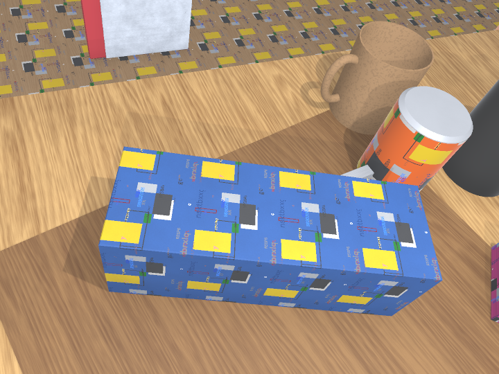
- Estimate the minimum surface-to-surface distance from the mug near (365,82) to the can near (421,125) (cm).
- 3 cm
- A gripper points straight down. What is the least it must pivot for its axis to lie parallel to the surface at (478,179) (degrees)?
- 0 degrees
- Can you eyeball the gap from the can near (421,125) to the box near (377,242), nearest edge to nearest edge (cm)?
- 4 cm
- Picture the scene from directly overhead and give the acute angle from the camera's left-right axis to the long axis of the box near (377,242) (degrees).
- 1 degree
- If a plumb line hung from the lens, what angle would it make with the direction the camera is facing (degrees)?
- 37 degrees
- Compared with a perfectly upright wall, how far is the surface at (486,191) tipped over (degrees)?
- 0 degrees
